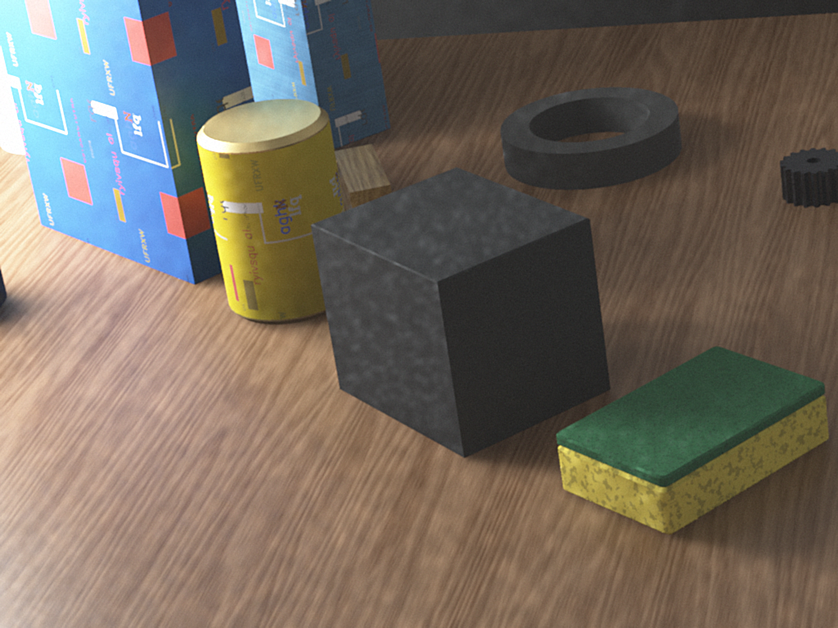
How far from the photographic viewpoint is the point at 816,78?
1541 mm

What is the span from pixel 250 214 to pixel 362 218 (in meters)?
0.12

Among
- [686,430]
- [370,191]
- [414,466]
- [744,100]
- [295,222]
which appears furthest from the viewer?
[744,100]

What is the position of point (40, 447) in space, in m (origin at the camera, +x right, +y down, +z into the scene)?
(-0.197, 0.070, 1.214)

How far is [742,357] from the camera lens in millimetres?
1124

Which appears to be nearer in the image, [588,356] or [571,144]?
[588,356]

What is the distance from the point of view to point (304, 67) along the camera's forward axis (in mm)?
1528

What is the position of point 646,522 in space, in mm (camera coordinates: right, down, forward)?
(102, 94, 1052)

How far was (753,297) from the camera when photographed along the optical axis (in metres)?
1.25

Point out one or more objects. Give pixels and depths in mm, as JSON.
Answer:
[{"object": "sponge", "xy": [692, 438], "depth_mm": 1059}, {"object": "can", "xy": [271, 204], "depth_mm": 1274}]

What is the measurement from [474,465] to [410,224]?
127mm

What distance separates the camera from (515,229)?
1141 mm

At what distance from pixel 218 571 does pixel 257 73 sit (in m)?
0.59

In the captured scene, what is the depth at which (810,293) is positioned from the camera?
4.099ft

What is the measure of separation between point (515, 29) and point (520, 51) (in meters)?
0.39

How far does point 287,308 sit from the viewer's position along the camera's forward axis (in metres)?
1.30

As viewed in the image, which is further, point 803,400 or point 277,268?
point 277,268

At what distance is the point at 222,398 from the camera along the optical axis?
123.5cm
